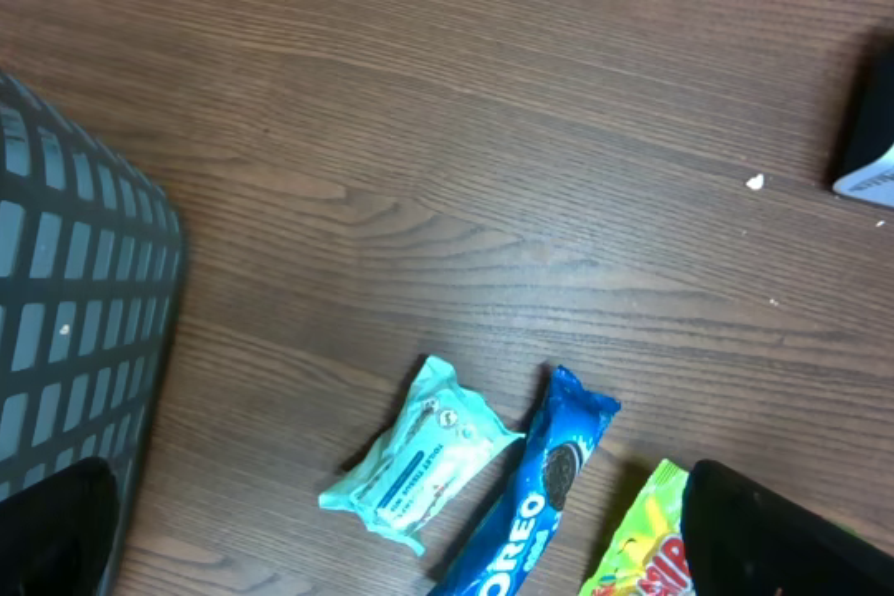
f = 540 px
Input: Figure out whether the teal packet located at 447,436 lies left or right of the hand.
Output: right
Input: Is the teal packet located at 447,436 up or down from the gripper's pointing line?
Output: down
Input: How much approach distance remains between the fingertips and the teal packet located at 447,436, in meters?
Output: 0.210 m
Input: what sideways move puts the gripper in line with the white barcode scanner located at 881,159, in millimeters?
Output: 296 mm right
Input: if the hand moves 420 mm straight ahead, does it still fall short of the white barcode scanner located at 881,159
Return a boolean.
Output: false
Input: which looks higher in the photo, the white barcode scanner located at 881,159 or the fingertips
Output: the white barcode scanner located at 881,159
